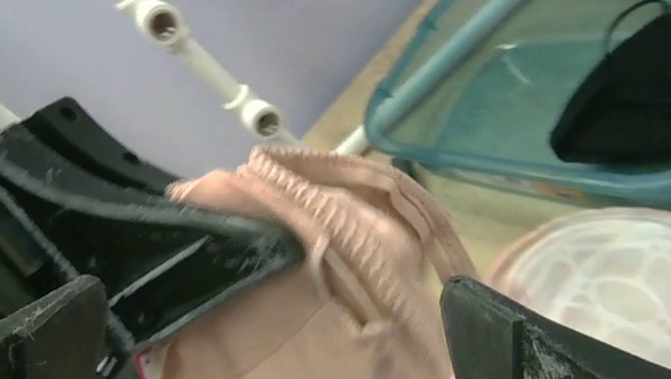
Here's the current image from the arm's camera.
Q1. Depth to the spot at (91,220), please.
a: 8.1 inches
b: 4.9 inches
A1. a

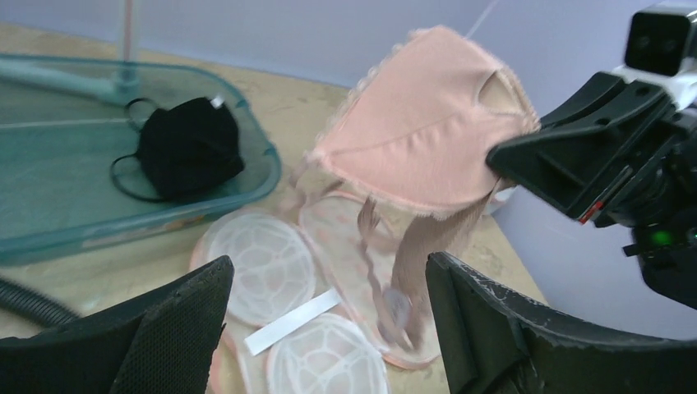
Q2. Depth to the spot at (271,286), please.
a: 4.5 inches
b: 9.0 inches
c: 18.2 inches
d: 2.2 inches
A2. c

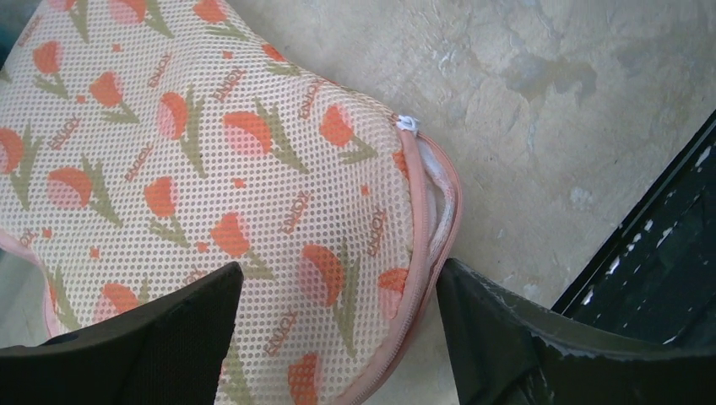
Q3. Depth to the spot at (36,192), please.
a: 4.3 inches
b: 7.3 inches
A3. b

